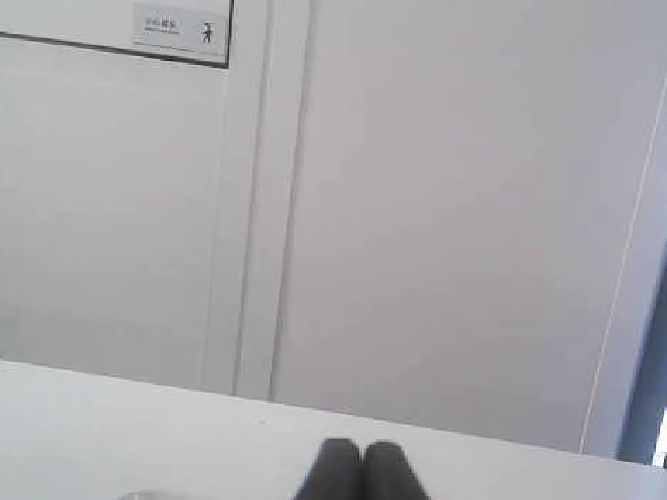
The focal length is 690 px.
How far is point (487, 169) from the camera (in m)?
0.95
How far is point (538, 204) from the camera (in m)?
0.95
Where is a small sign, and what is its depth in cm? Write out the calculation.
Pixel: (192, 34)
Edges: (133, 24), (228, 40)
Size in the image = sqrt((228 - 133)**2 + (40 - 24)**2) = 96 px
Actual size ~ 13.9 cm
Depth = focal length * actual size / size in the image = 690 * 13.9 / 96 = 99.9 cm
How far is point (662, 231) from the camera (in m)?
0.93
